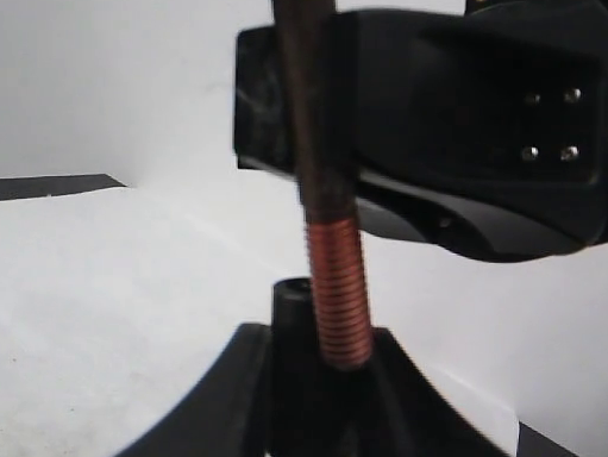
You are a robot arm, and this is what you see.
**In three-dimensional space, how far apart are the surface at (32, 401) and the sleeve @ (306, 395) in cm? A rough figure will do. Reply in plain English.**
Roughly 35 centimetres.

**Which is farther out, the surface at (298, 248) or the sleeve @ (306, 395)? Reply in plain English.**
The surface at (298, 248), it's more distant.

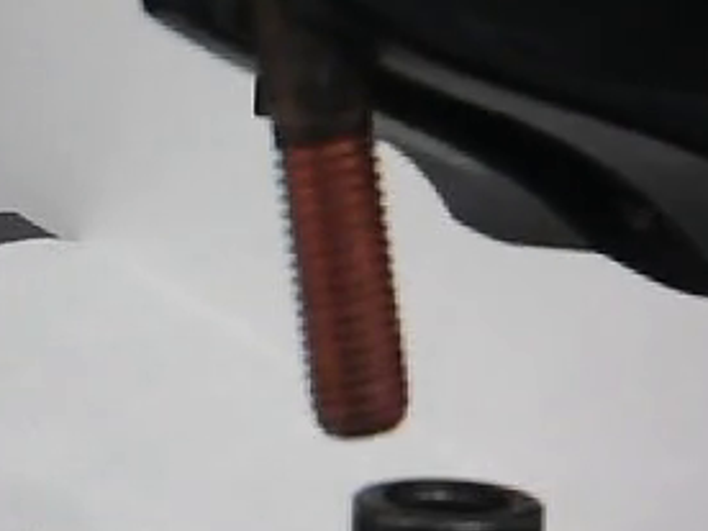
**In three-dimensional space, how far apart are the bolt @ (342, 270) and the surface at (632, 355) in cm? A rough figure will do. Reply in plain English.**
Roughly 64 centimetres.

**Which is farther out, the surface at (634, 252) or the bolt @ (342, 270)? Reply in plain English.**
The surface at (634, 252), it's more distant.

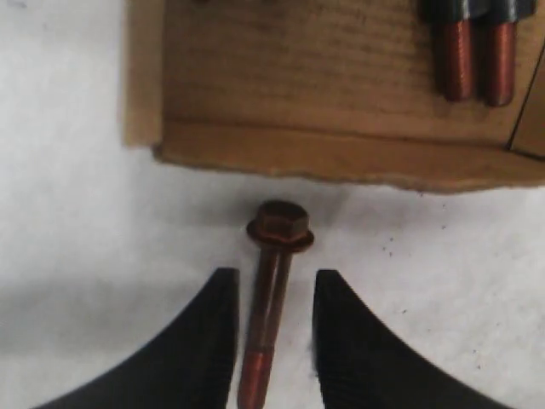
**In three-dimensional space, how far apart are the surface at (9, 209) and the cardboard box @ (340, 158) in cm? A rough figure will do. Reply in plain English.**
Roughly 8 centimetres.

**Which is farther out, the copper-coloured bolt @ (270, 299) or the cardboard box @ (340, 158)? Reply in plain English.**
The copper-coloured bolt, it's more distant.

